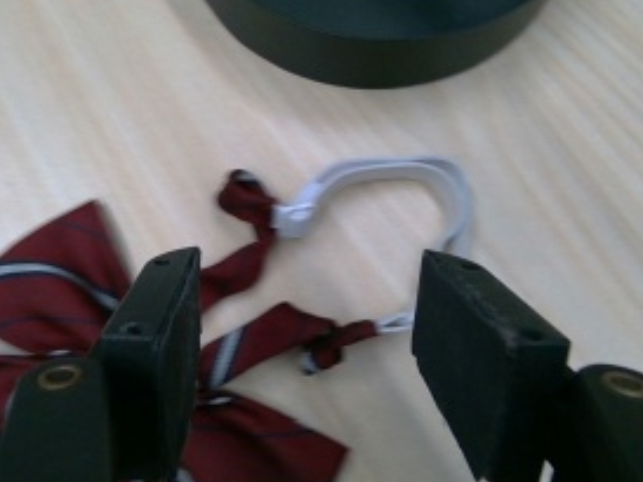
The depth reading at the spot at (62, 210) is 17.5 cm.
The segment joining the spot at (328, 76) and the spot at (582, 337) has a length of 12.4 cm.
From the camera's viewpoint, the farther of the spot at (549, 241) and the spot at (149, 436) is the spot at (549, 241).
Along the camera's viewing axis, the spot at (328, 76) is 18.9 cm out.
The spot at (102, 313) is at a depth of 15.6 cm.
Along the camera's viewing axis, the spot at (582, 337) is 17.8 cm out.
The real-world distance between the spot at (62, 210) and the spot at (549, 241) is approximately 17.2 cm.
